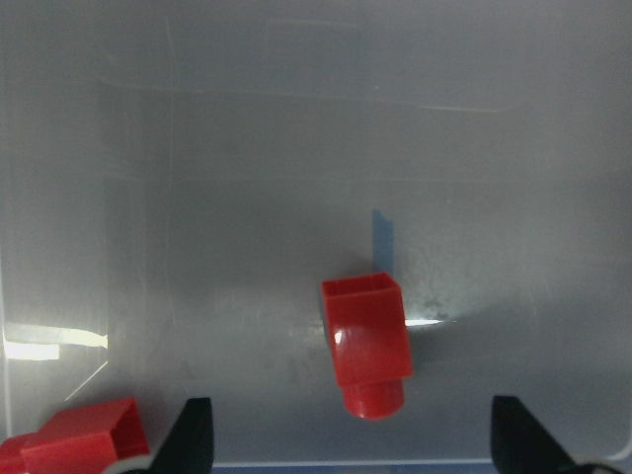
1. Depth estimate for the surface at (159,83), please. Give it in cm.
19.9 cm
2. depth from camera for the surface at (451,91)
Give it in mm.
205 mm
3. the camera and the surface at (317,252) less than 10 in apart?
yes
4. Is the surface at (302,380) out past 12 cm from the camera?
yes
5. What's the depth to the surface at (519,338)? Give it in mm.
218 mm
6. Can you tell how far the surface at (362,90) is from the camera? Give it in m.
0.203 m
